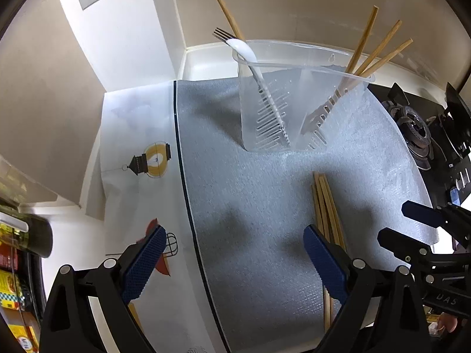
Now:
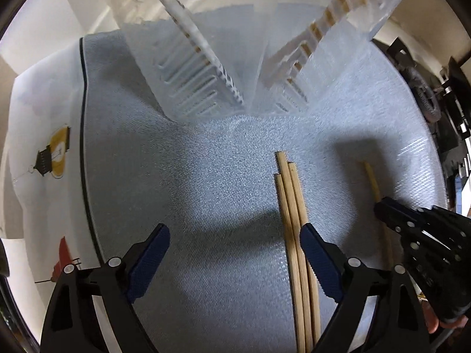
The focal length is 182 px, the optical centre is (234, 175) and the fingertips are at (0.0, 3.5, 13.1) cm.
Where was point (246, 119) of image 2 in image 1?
[291, 153]
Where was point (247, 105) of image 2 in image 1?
[292, 145]
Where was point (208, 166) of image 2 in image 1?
[271, 179]
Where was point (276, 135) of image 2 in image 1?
[308, 163]
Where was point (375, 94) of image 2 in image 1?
[371, 134]
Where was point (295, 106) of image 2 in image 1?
[319, 146]
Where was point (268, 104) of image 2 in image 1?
[304, 144]
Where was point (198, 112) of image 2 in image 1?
[266, 147]
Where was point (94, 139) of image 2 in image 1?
[192, 155]
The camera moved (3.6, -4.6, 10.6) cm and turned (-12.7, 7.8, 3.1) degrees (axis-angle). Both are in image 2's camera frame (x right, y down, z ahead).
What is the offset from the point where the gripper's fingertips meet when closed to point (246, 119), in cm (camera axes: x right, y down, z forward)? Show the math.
Same point in image 1: (291, 153)
Lens distortion: too large to triangulate
Estimated depth ~ 15.4 cm
Right of the camera ~ 1.0 cm
Down from the camera ~ -4.9 cm
From the fingertips = (right, down, depth) - fingertips = (1.0, -4.9, 15.4) - (0.0, 3.5, 13.1) = (1.0, -8.4, 2.3) cm
Is that point where the fingertips would close? no
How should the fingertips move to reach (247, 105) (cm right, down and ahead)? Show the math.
Same point in image 1: (292, 145)
Lens distortion: too large to triangulate
Estimated depth ~ 13.9 cm
Right of the camera ~ 1.0 cm
Down from the camera ~ -5.6 cm
From the fingertips = (right, down, depth) - fingertips = (1.0, -5.6, 13.9) - (0.0, 3.5, 13.1) = (1.0, -9.1, 0.8) cm
Is that point where the fingertips would close? no
